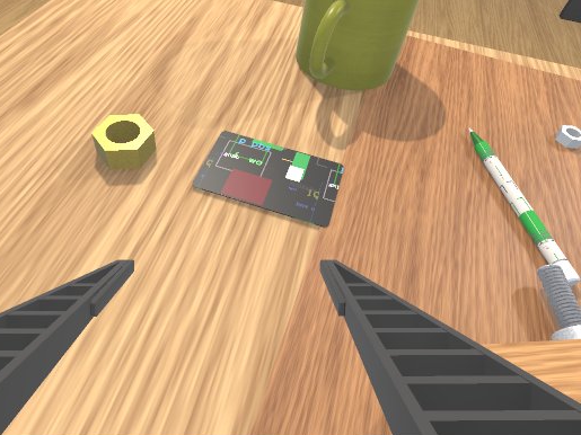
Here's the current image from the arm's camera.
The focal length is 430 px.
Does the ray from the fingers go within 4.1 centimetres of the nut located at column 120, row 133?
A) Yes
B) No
B
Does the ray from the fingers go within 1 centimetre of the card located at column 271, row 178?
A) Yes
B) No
B
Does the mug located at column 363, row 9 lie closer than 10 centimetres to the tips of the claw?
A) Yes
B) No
B
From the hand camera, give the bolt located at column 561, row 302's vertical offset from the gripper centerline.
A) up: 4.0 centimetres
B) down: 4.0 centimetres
B
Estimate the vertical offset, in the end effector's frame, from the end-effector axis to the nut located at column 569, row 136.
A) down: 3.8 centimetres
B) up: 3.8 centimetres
B
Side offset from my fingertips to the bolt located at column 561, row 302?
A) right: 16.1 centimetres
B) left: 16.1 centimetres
A
